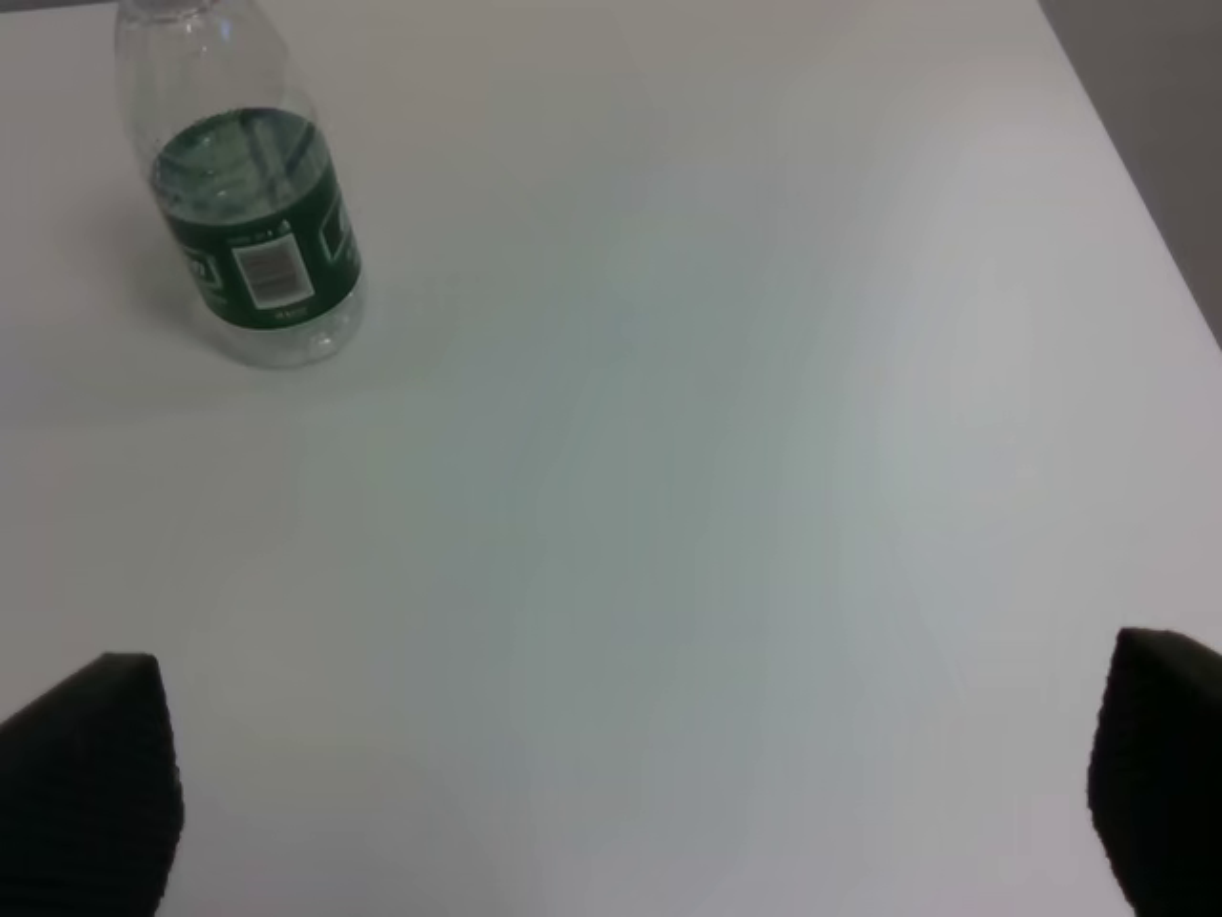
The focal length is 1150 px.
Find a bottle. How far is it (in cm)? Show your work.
Position in the image: (214, 104)
Edges: (160, 204), (323, 139)
Apparent size = √((323 - 160)² + (204 - 139)²) = 175 px
True size ≈ 5.6 cm
Depth = focal length × true size / apparent size = 1150 × 5.6 / 175 = 36.8 cm
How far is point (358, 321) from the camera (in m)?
0.446
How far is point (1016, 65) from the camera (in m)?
0.542
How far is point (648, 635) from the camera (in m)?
0.371
